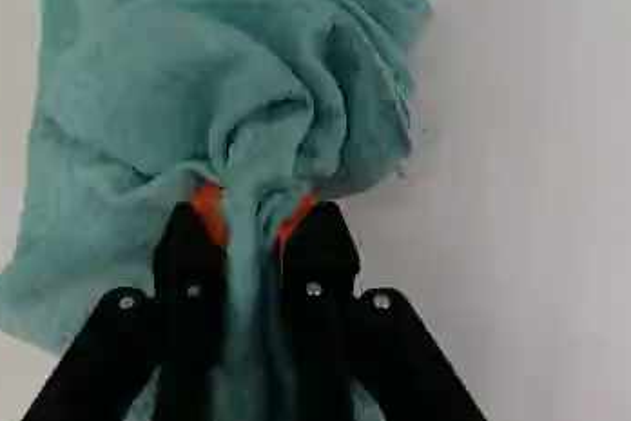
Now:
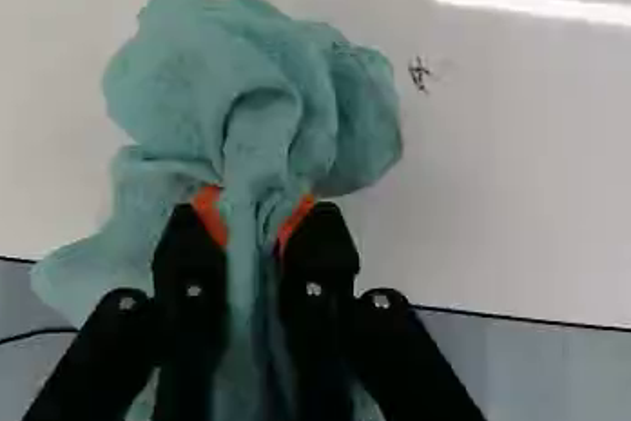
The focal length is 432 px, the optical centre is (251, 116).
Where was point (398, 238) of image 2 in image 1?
hidden
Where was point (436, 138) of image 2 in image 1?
[416, 240]
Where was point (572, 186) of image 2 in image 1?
[601, 290]
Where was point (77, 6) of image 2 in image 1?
out of view
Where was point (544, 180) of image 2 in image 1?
[564, 286]
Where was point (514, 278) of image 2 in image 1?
[520, 414]
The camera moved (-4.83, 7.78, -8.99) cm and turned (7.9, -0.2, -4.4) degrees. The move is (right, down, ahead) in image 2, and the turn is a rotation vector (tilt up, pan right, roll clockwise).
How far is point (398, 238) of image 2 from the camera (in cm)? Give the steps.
Same point in image 1: hidden, so can't triangulate
Depth by eye ≈ 27.8 cm
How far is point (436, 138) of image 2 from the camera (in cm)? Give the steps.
Same point in image 1: (416, 240)
Lens distortion: small
With the camera's turn undone = (416, 240) rotated by (-7.9, 0.2, 4.4) degrees = (414, 321)
Parallax in y = 321 − 138 = 183 px
Pixels from centre = 321 − 116 = 205 px
Depth = (focal length × move down − pixels from centre × move ahead) / parallax = (432 × 7.78 − 205 × (-8.99)) / 183 = (3360.96 − (-1842.95)) / 183 = 5203.91 / 183 = 28.4 cm
